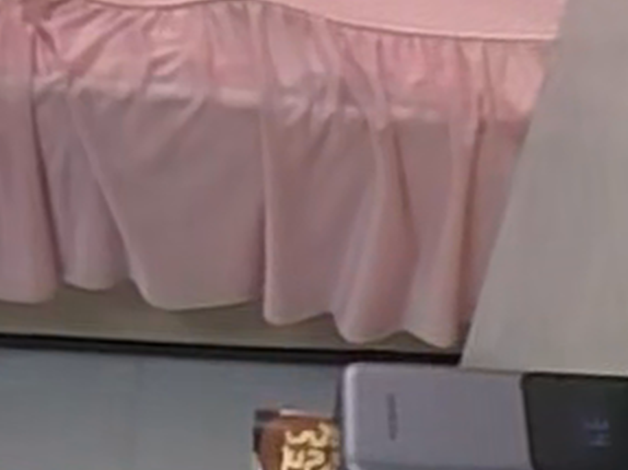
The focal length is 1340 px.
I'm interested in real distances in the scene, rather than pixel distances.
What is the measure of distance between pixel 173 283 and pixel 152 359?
0.268 meters

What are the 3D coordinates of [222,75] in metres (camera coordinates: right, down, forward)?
(-0.074, -0.129, 1.078)

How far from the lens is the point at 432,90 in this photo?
1084 mm

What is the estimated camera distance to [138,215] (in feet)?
3.834

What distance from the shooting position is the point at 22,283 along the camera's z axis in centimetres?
120.9

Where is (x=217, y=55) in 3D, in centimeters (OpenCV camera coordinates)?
(-7.8, -14.6, 108.8)

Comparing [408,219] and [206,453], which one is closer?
[408,219]

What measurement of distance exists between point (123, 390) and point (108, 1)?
52.2cm

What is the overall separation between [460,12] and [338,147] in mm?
165

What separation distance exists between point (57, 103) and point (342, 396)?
2.001 ft

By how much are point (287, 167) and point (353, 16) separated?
0.153 metres

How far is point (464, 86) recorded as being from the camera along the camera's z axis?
3.566 feet

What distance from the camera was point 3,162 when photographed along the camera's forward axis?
112.9 cm

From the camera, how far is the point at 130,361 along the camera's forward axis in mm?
1474

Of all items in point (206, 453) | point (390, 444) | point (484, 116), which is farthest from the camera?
point (206, 453)

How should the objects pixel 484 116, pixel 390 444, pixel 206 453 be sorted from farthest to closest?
pixel 206 453 → pixel 484 116 → pixel 390 444

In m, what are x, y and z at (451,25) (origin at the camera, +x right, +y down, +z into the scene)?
(0.118, -0.180, 1.142)

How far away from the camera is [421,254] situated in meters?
1.170

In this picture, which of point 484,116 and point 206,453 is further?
point 206,453

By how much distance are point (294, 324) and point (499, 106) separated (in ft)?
0.984

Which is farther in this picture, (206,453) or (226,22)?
(206,453)

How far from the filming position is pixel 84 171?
1.139 m

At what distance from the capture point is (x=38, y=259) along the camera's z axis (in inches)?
47.29
